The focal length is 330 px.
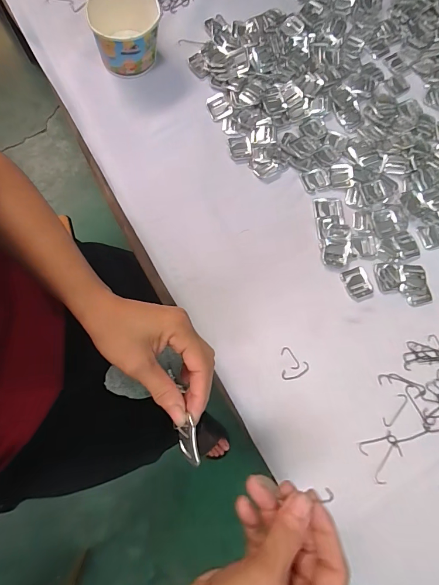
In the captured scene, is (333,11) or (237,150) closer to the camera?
(237,150)

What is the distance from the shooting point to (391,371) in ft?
1.385

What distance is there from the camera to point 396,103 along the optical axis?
46.6cm

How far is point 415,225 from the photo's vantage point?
1.468 feet

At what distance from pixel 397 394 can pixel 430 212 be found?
23.1 cm

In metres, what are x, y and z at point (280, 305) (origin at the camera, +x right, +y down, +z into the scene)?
(0.069, 0.010, 0.413)

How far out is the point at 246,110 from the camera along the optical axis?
1.393 feet

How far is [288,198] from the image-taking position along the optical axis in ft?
1.410

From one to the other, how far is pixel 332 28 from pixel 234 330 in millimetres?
475

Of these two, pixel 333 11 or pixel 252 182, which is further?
pixel 333 11

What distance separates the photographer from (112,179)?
0.398 metres

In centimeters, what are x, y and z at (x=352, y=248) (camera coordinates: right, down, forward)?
(16.1, -6.0, 42.6)

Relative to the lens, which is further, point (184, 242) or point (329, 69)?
point (329, 69)

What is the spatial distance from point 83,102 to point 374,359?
0.496 meters

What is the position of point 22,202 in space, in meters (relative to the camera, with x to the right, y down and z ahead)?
(-0.185, -0.085, 0.273)

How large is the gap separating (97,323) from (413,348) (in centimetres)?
36.5

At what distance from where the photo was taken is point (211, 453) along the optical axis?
113.4 centimetres

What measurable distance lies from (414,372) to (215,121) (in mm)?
394

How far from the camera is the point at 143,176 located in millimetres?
400

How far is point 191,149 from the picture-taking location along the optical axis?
414mm

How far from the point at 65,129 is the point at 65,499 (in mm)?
1338
